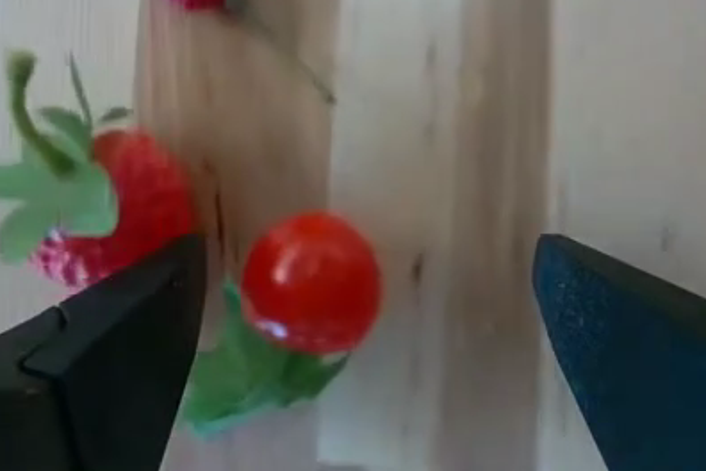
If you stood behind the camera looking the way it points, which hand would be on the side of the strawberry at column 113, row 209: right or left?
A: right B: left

B

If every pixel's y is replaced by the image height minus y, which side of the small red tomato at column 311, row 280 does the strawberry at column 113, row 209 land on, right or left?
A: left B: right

A

